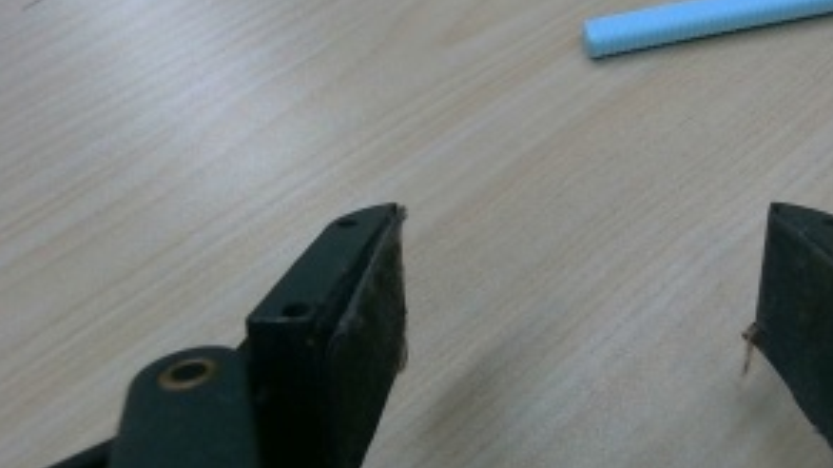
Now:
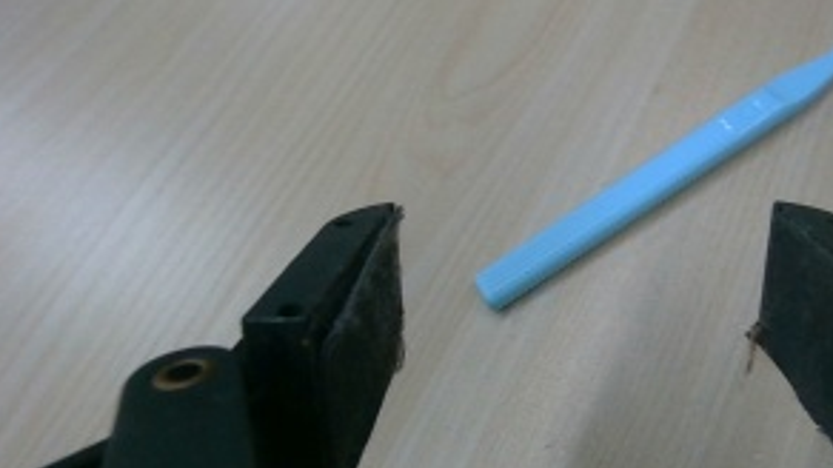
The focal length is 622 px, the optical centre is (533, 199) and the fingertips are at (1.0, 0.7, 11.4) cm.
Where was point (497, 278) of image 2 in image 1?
[610, 27]
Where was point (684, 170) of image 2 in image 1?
out of view
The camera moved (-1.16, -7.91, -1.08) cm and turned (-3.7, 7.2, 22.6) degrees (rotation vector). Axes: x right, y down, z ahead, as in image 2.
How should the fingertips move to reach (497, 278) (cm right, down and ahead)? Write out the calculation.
Match in image 1: (610, 27)
Lens distortion: small
Corrected for the turn = (610, 27) rotated by (3.7, -7.2, -22.6) degrees = (453, -17)
Parallax in y = -17 - 278 = -295 px
Pixels from centre = -17 - 199 = -216 px
Depth = (focal length · move down - pixels from centre · move ahead) / parallax = (622 · (-7.91) - (-216) · (-1.08)) / (-295) = (-4920.02 - 233.28) / (-295) = -5153.3 / (-295) = 17.5 cm
Right of the camera = (x - centre x) · depth / focal length = (497 - 533) · 17.5 / 622 = -1.0 cm
Down from the camera = (y - centre y) · depth / focal length = (278 - 199) · 17.5 / 622 = 2.2 cm
From the fingertips = (right, down, depth) - fingertips = (-1.0, 2.2, 17.5) - (1.0, 0.7, 11.4) = (-2.0, 1.5, 6.1) cm
Between the fingers? no
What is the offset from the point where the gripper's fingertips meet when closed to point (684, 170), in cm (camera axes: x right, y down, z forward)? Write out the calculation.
Match in image 1: out of view, so can't triangulate
Estimated depth ≈ 17.7 cm
Right of the camera = (x - centre x) · depth / focal length = (684 - 533) · 17.7 / 622 = 4.3 cm
Down from the camera = (y - centre y) · depth / focal length = (170 - 199) · 17.7 / 622 = -0.8 cm
From the fingertips = (right, down, depth) - fingertips = (4.3, -0.8, 17.7) - (1.0, 0.7, 11.4) = (3.3, -1.5, 6.3) cm
Between the fingers? no
